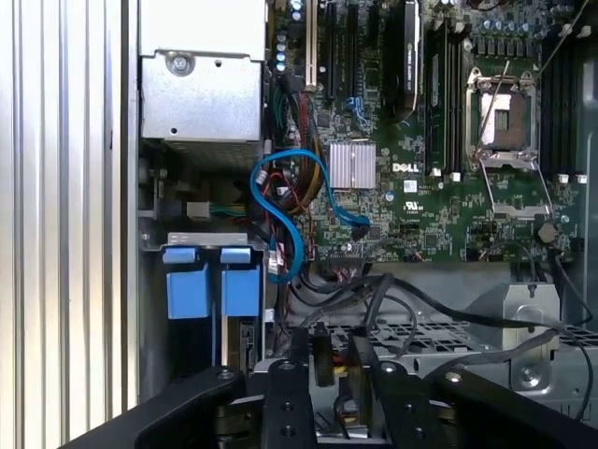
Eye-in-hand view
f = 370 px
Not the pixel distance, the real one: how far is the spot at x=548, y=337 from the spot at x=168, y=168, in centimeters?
Around 28.7 centimeters, point to point.
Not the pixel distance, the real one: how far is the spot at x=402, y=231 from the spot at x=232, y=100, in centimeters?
Around 22.6 centimeters, point to point.
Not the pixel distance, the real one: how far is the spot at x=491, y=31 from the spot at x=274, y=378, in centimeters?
Around 40.9 centimeters, point to point.
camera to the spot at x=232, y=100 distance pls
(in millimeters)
I'd estimate 200 millimeters.
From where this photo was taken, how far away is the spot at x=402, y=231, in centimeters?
Close to 36.4 centimeters.
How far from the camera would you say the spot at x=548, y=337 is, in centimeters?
Estimated at 26.3 centimeters.
